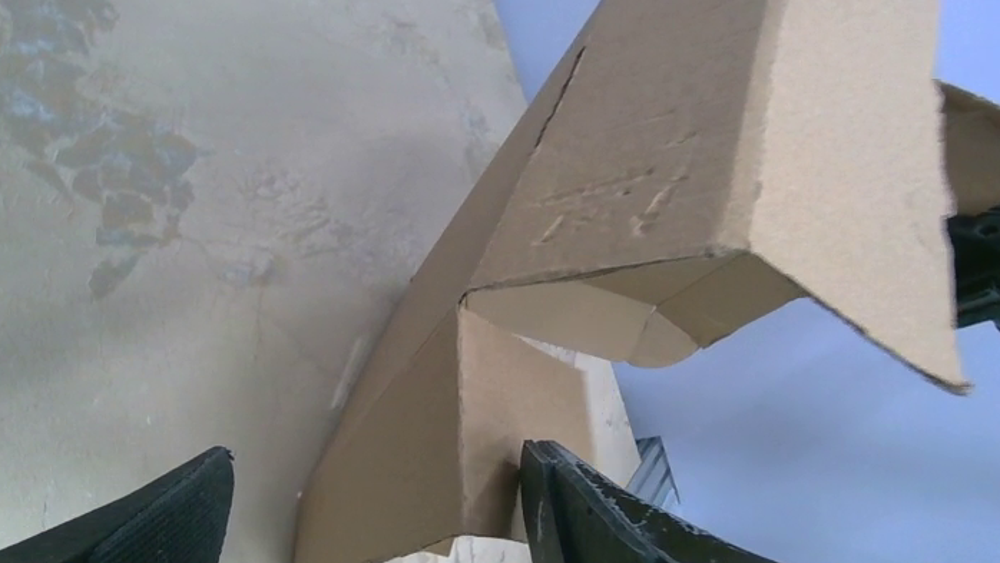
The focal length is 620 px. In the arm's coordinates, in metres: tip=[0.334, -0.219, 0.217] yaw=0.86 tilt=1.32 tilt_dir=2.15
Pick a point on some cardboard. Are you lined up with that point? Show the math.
Cardboard: pixel (735, 165)
Spot straight below the gripper: (66, 507)
Offset right in the image: about 0.013 m
Offset up in the image: about 0.047 m
Image right, in the arm's axes = (cos(yaw), sin(yaw)) = (cos(0.86), sin(0.86)) = (0.652, 0.758)
Image up, in the arm's axes = (-sin(yaw), cos(yaw)) = (-0.758, 0.652)
Move = offset right * image right + offset up * image up = 0.013 * (0.652, 0.758) + 0.047 * (-0.758, 0.652) = (-0.027, 0.040) m
Target = tip + move = (0.334, -0.219) + (-0.027, 0.040) = (0.307, -0.179) m
Length of the move = sqrt((-0.027)^2 + 0.040^2) = 0.048 m
Lined up (within 0.02 m)? 0.048 >= 0.02, so no
